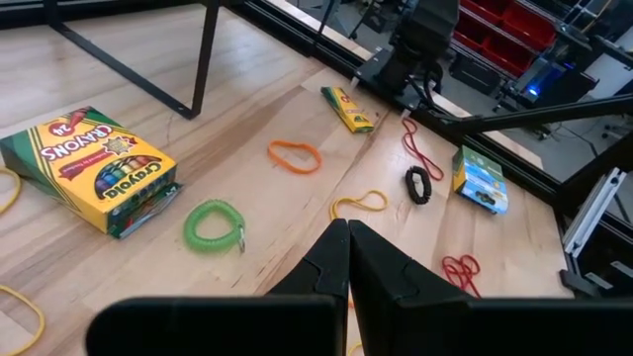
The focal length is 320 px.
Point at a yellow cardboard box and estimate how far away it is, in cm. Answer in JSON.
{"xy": [92, 169], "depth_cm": 24.0}
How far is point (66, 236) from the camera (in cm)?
22.7
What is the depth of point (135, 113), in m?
0.33
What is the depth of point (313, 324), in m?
0.04
